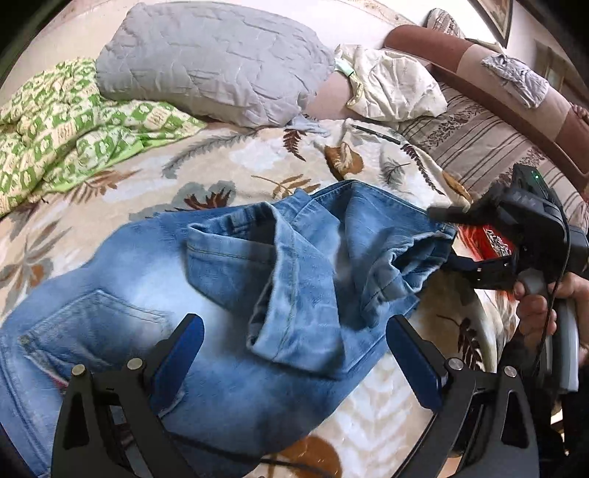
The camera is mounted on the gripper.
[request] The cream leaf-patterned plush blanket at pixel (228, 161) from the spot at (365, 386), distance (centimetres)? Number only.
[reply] 34.7
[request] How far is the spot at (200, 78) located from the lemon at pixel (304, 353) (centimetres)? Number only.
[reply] not visible
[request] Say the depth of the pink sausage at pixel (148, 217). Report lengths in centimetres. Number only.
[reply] not found
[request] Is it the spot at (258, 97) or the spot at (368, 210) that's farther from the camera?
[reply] spot at (258, 97)
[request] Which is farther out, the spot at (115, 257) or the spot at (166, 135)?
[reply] spot at (166, 135)
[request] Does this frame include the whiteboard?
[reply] no
